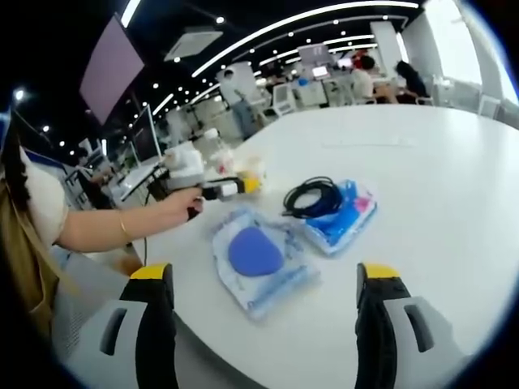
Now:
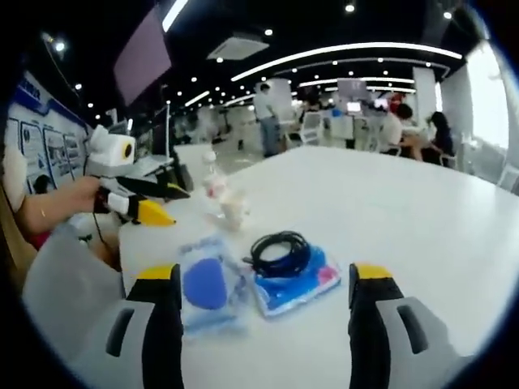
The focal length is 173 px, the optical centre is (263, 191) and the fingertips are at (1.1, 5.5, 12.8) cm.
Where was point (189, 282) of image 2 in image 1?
[235, 257]
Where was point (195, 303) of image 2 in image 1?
[250, 275]
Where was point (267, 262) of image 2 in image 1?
[305, 209]
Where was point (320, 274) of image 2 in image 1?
[357, 204]
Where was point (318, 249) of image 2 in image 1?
[347, 182]
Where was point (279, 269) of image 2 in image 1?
[319, 210]
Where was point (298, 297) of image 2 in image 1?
[348, 228]
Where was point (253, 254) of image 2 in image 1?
[287, 207]
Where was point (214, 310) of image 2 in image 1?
[275, 273]
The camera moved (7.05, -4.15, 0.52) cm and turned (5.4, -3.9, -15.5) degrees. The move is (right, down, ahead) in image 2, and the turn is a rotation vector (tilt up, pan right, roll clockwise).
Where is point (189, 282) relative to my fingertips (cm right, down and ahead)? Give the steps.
Match in image 1: (235, 257)
Lens distortion: too large to triangulate
Depth ~ 24.7 cm
Right of the camera ~ -12.7 cm
Down from the camera ~ 15.7 cm
Offset = (right, down, depth) - fingertips = (-12.7, 15.7, 24.7) - (1.1, 5.5, 12.8) = (-13.8, 10.2, 11.9) cm
Between the fingers? no
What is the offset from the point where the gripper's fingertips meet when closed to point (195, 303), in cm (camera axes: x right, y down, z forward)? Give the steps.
Match in image 1: (250, 275)
Lens distortion: too large to triangulate
Depth ~ 20.8 cm
Right of the camera ~ -10.4 cm
Down from the camera ~ 17.3 cm
Offset = (right, down, depth) - fingertips = (-10.4, 17.3, 20.8) - (1.1, 5.5, 12.8) = (-11.5, 11.8, 8.0) cm
Between the fingers? no
